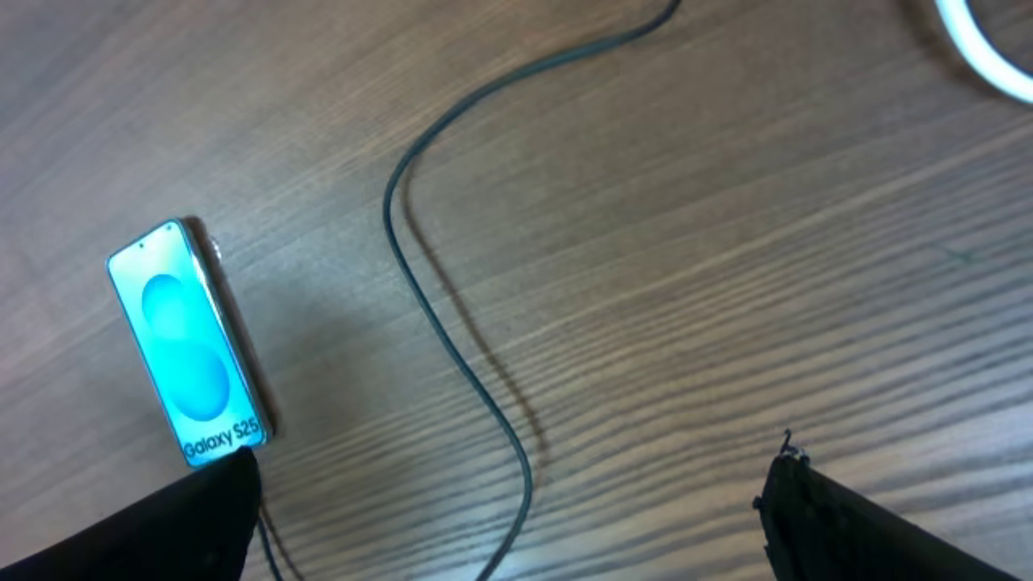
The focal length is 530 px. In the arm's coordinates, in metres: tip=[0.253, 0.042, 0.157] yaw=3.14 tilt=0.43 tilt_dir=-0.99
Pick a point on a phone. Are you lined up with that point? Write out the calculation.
Phone: at (167, 284)
Where the gripper would land: (596, 337)
Offset right in the picture: about -0.257 m
Offset up in the picture: about 0.022 m
Picture right, in the arm's axes = (cos(yaw), sin(yaw)) = (cos(3.14), sin(3.14)) = (-1.000, 0.002)
Picture up, in the arm's axes = (-sin(yaw), cos(yaw)) = (-0.002, -1.000)
Move = offset right * picture right + offset up * picture up = -0.257 * (-1.000, 0.002) + 0.022 * (-0.002, -1.000) = (0.257, -0.023) m
Goal = tip + move = (0.253, 0.042) + (0.257, -0.023) = (0.510, 0.019) m
Length of the move = sqrt(0.257^2 + (-0.023)^2) = 0.258 m
Lined up (within 0.02 m)? 0.258 >= 0.02, so no
